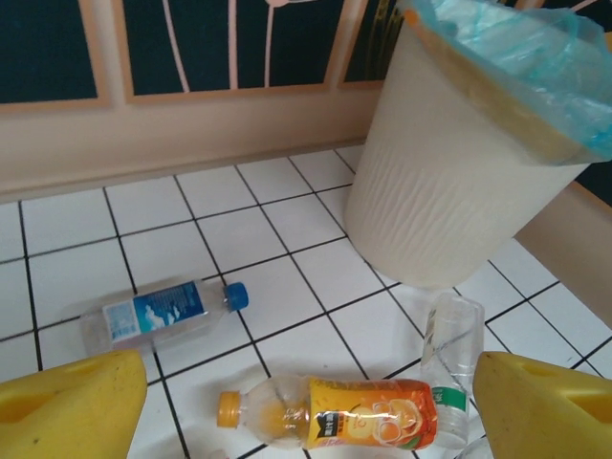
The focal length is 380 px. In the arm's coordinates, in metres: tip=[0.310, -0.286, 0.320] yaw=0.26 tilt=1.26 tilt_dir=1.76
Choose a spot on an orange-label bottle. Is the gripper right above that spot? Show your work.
Orange-label bottle: at (335, 414)
Going straight down, the gripper lands: below the image
Error right in the image ≈ 0.083 m
Error up in the image ≈ 0.080 m
Image right, in the arm's axes = (cos(yaw), sin(yaw)) = (cos(0.26), sin(0.26)) = (0.966, 0.257)
Image up, in the arm's axes = (-sin(yaw), cos(yaw)) = (-0.257, 0.966)
Move = error right · image right + error up · image up = 0.083 · (0.966, 0.257) + 0.080 · (-0.257, 0.966) = (0.060, 0.099) m
Target = tip + move = (0.310, -0.286) + (0.060, 0.099) = (0.370, -0.187) m
Length of the move = √(0.060² + 0.099²) = 0.116 m
Lined up (within 0.02 m)? 0.116 ≥ 0.02, so no
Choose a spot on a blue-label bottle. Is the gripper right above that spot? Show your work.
Blue-label bottle: at (158, 310)
Going straight down, the gripper lands: below the image
Error right in the image ≈ -0.091 m
Error up in the image ≈ 0.164 m
Image right, in the arm's axes = (cos(yaw), sin(yaw)) = (cos(0.26), sin(0.26)) = (0.966, 0.257)
Image up, in the arm's axes = (-sin(yaw), cos(yaw)) = (-0.257, 0.966)
Move = error right · image right + error up · image up = -0.091 · (0.966, 0.257) + 0.164 · (-0.257, 0.966) = (-0.130, 0.135) m
Target = tip + move = (0.310, -0.286) + (-0.130, 0.135) = (0.180, -0.151) m
Length of the move = √((-0.130)² + 0.135²) = 0.187 m
Lined up (within 0.02 m)? 0.187 ≥ 0.02, so no
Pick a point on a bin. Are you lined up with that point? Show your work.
Bin: at (440, 201)
Going straight down, the gripper lands: below the image
Error right in the image ≈ 0.176 m
Error up in the image ≈ 0.267 m
Image right, in the arm's axes = (cos(yaw), sin(yaw)) = (cos(0.26), sin(0.26)) = (0.966, 0.257)
Image up, in the arm's axes = (-sin(yaw), cos(yaw)) = (-0.257, 0.966)
Move = error right · image right + error up · image up = 0.176 · (0.966, 0.257) + 0.267 · (-0.257, 0.966) = (0.101, 0.303) m
Target = tip + move = (0.310, -0.286) + (0.101, 0.303) = (0.411, 0.017) m
Length of the move = √(0.101² + 0.303²) = 0.319 m
Lined up (within 0.02 m)? 0.319 ≥ 0.02, so no
